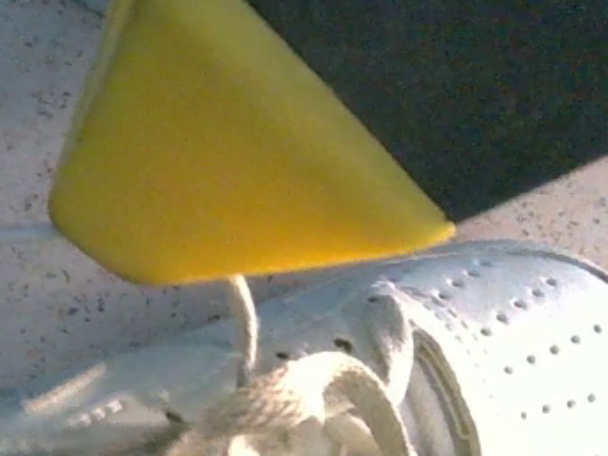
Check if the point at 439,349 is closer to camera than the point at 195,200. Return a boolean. False
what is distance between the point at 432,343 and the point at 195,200 About 0.085 m
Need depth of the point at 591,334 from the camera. About 0.164 m
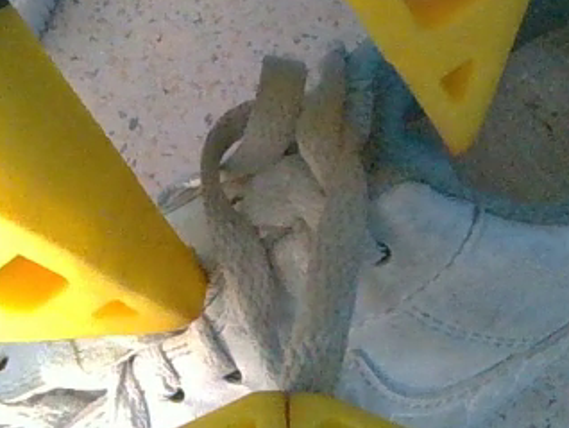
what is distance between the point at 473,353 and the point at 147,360 About 0.061 m
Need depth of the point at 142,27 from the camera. About 0.253 m
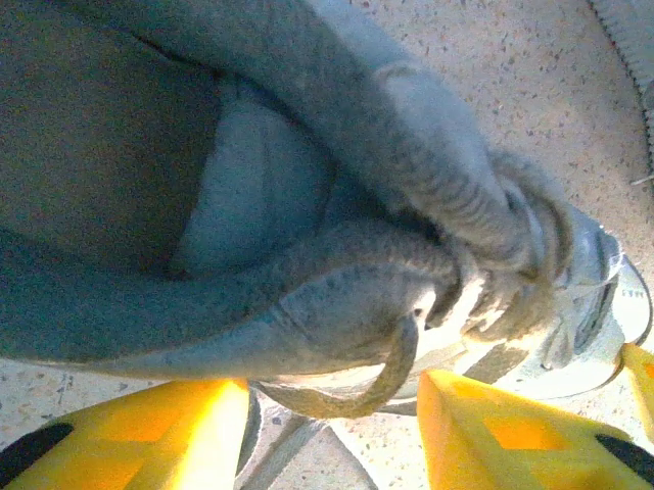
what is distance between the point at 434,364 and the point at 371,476 About 0.109 m
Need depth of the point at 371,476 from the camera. About 0.181 m
